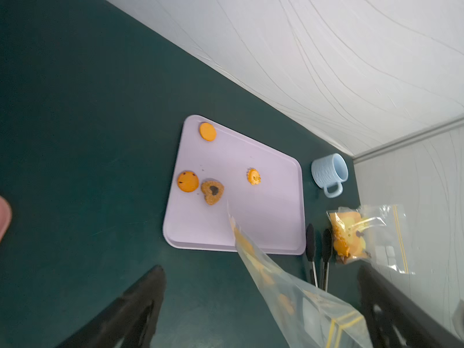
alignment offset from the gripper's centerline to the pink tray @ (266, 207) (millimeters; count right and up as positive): (+15, -226)
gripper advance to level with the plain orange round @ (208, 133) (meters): 0.376
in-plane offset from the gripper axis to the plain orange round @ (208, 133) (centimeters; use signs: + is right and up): (-12.1, -5.0)
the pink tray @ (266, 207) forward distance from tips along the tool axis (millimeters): 347
